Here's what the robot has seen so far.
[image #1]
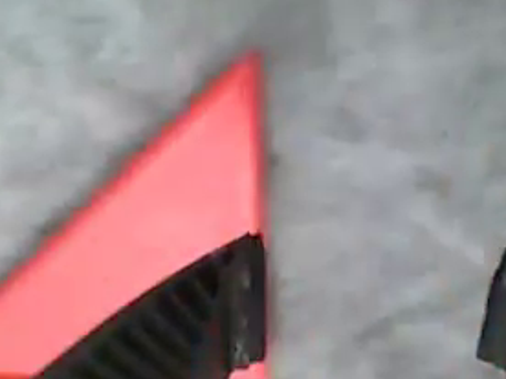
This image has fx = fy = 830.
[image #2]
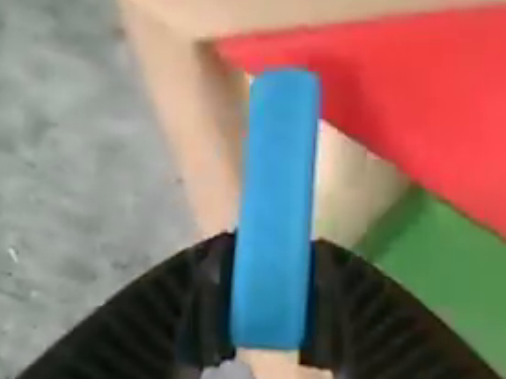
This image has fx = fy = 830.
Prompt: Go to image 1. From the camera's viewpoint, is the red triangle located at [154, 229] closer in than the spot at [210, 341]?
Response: no

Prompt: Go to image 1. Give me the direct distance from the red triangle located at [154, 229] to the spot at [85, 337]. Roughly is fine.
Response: 5 cm

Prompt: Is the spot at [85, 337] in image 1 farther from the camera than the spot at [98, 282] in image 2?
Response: no

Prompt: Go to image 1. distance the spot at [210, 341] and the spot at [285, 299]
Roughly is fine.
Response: 6 cm

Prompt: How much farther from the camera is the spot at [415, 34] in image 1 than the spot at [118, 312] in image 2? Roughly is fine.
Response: 3 cm

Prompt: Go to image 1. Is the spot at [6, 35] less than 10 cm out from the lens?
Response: no

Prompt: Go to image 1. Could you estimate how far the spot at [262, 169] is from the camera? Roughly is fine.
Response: 15 cm

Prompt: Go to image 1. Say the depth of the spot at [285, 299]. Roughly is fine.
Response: 16 cm

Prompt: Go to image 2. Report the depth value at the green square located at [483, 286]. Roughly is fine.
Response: 13 cm

